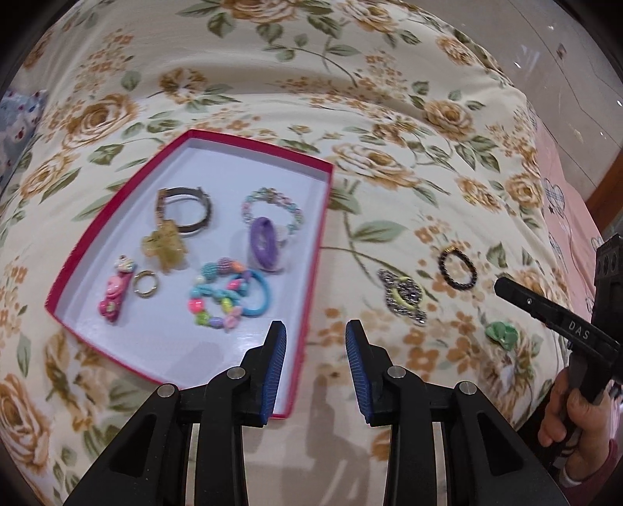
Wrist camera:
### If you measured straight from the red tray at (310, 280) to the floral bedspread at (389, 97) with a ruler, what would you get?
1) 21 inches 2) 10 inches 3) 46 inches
1)

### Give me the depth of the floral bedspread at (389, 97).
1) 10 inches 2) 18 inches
2)

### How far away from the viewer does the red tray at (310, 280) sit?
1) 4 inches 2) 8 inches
2)

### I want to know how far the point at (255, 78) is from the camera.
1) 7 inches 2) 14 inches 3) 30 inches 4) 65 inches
2)

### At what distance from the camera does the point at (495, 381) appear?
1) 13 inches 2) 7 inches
2)

